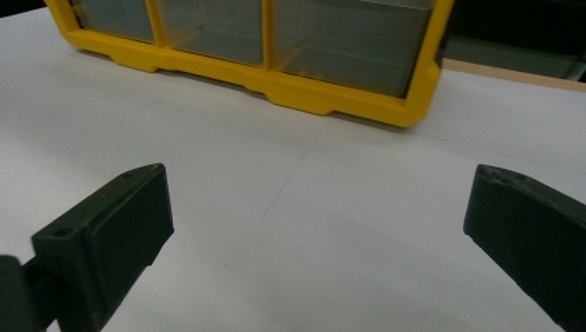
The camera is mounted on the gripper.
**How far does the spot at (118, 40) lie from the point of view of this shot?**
30.6 cm

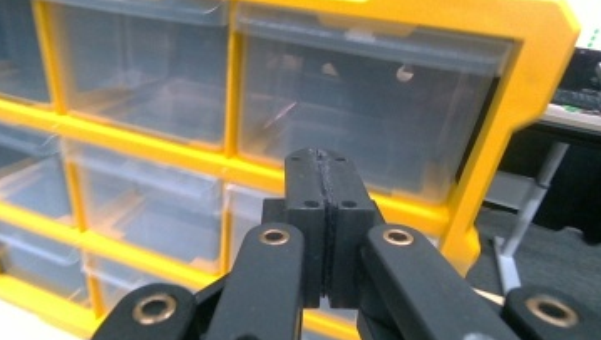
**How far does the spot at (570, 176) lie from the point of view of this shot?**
167.6 cm

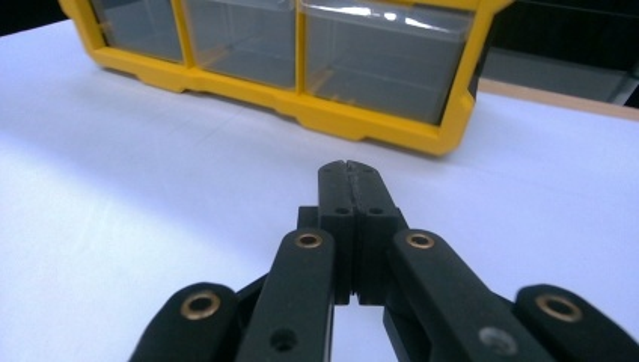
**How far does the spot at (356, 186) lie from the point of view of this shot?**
10.2 cm

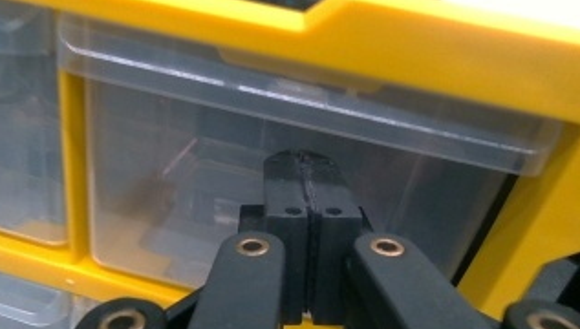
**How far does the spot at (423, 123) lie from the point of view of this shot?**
9.1 cm

